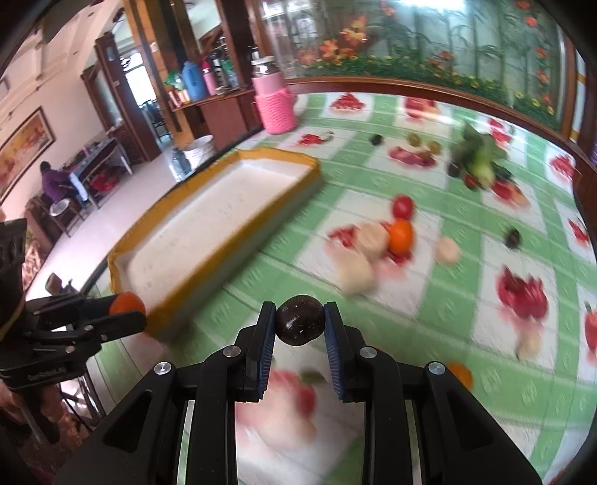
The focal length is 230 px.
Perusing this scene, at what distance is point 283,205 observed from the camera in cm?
25.0

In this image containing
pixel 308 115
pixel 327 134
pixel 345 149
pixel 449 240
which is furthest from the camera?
pixel 308 115

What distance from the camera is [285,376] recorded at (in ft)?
0.54

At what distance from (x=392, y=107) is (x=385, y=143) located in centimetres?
15.6

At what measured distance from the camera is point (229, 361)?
0.07m

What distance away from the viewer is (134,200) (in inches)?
86.14

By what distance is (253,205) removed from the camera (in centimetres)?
31.3

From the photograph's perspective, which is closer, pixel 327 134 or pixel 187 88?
pixel 327 134

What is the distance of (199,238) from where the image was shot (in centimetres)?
29.3

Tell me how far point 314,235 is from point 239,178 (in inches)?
7.49

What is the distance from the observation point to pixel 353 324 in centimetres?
18.5

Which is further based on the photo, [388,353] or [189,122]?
[189,122]

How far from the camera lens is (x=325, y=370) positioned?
0.538ft

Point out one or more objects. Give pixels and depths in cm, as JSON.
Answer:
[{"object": "red tomato", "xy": [403, 206], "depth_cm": 23.0}, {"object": "tray", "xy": [280, 159], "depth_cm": 32.7}, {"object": "dark brown round fruit", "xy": [299, 325], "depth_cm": 10.9}, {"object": "orange", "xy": [125, 303], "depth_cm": 13.9}, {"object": "pink jar", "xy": [275, 106], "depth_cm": 42.2}]

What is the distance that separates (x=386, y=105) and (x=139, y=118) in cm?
376.9

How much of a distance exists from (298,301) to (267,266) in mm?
129

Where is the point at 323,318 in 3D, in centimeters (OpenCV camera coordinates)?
(1.4, 3.6, 11.4)

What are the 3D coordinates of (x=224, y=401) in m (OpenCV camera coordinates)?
(-0.021, 0.044, 0.053)
